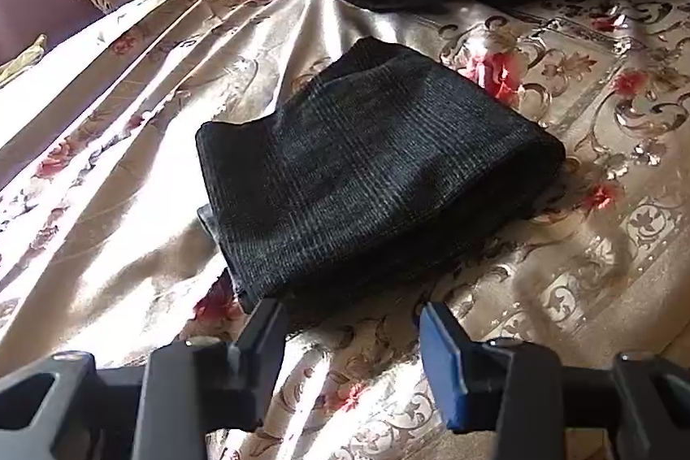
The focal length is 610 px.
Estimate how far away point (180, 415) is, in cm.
7.1
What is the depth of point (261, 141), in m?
0.448
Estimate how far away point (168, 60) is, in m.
0.787
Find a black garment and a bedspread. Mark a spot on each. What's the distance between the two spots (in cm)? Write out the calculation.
Black garment: at (393, 166), depth ≈ 38.7 cm
Bedspread: at (41, 228), depth ≈ 54.8 cm
Gap across the image ≈ 33.7 cm
Depth gap = 54.8 - 38.7 = 16.1 cm
Total distance = √(gap across the image² + depth gap²) = √(33.7² + 16.1²) = 37.3 cm
